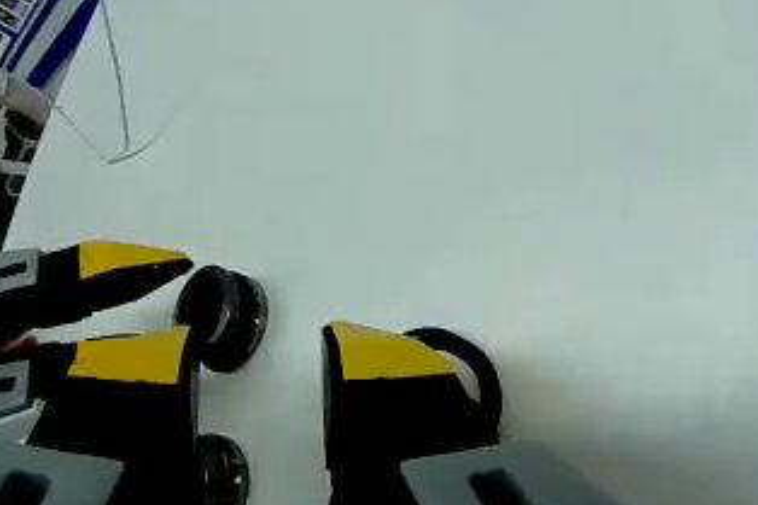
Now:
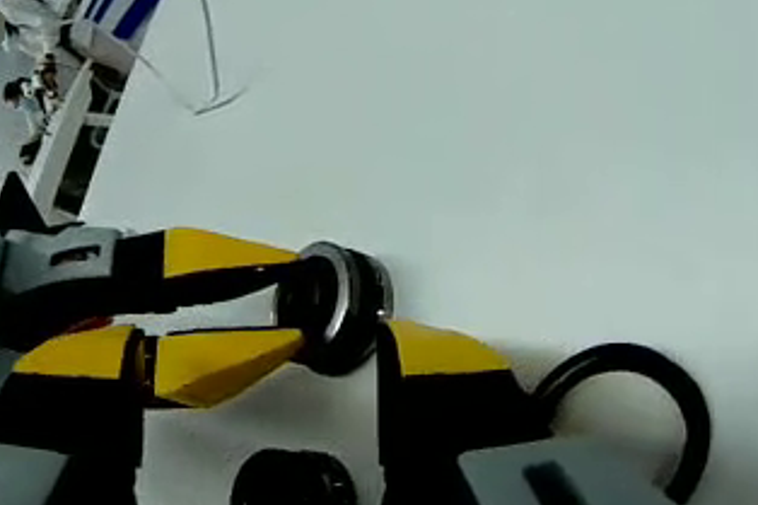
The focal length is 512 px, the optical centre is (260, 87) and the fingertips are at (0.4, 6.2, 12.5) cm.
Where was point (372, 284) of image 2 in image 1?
[250, 299]
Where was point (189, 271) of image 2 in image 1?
[103, 272]
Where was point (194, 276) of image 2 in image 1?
[107, 276]
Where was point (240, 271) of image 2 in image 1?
[143, 272]
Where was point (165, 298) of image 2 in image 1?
[82, 307]
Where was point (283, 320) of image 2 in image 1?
[184, 328]
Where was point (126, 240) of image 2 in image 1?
[47, 256]
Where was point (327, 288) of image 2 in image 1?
[213, 302]
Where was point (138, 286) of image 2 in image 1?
[61, 294]
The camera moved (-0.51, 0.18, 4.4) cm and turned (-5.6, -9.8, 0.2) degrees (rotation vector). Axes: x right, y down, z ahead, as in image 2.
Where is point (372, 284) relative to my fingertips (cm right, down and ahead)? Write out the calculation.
Same point in image 1: (250, 299)
Lens distortion: significant, but it mostly cancels in the depth
With the camera's turn undone = (250, 299) rotated by (5.6, 9.8, -0.2) degrees = (338, 244)
Disparity in y = 244 - 284 = -40 px
Pixels from centre = 244 - 87 = 157 px
Depth = (focal length · move down - pixels from centre · move ahead) / disparity = (512 · 0.18 - 157 · 4.4) / (-40) = (92.16 - 690.8) / (-40) = -598.64 / (-40) = 15.0 cm
Right of the camera ≈ 3.5 cm
Down from the camera ≈ 6.2 cm
Offset = (right, down, depth) - fingertips = (3.5, 6.2, 15.0) - (0.4, 6.2, 12.5) = (3.1, 0.0, 2.5) cm
Would the fingertips close on that exact spot? no
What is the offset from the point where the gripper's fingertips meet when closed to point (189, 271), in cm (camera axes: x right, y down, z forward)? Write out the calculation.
Same point in image 1: (103, 272)
Lens distortion: too large to triangulate
Estimated depth ≈ 16.3 cm
Right of the camera ≈ -2.4 cm
Down from the camera ≈ 6.2 cm
Offset = (right, down, depth) - fingertips = (-2.4, 6.2, 16.3) - (0.4, 6.2, 12.5) = (-2.8, 0.0, 3.8) cm
Would the fingertips close on that exact spot? no
